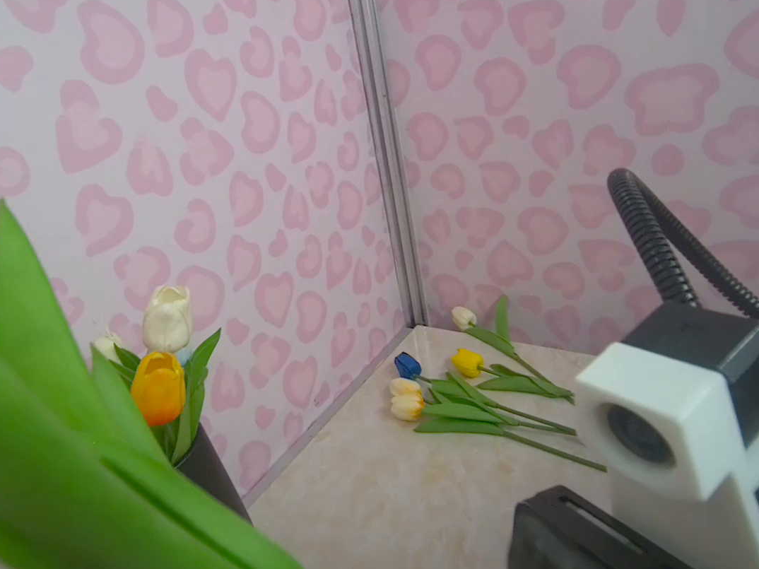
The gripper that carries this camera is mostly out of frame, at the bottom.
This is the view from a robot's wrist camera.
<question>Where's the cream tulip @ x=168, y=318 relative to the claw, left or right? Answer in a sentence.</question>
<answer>With respect to the fingers, the cream tulip @ x=168, y=318 is located on the left.</answer>
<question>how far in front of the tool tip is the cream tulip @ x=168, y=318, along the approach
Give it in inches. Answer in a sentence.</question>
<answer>Depth-wise, along the approach, the cream tulip @ x=168, y=318 lies in front of the fingers by 8.1 inches.</answer>
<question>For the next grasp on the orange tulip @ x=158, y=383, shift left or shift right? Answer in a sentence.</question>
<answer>The orange tulip @ x=158, y=383 is positioned to the gripper's left.</answer>
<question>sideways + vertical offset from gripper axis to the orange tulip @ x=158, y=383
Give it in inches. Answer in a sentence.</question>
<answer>To line the gripper up with the orange tulip @ x=158, y=383 in its own frame, it should move 3.4 inches to the left and 3.5 inches down.</answer>
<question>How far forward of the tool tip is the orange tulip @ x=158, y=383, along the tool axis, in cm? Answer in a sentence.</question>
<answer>In the pointing direction, the distance still to close between the jaws and the orange tulip @ x=158, y=383 is 15.7 centimeters.</answer>
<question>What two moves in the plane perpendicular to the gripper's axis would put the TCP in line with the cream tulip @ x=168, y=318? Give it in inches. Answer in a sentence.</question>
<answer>In the gripper's frame, pointing the fingers straight at the cream tulip @ x=168, y=318 calls for a shift of 3.6 inches to the left and 3.1 inches down.</answer>
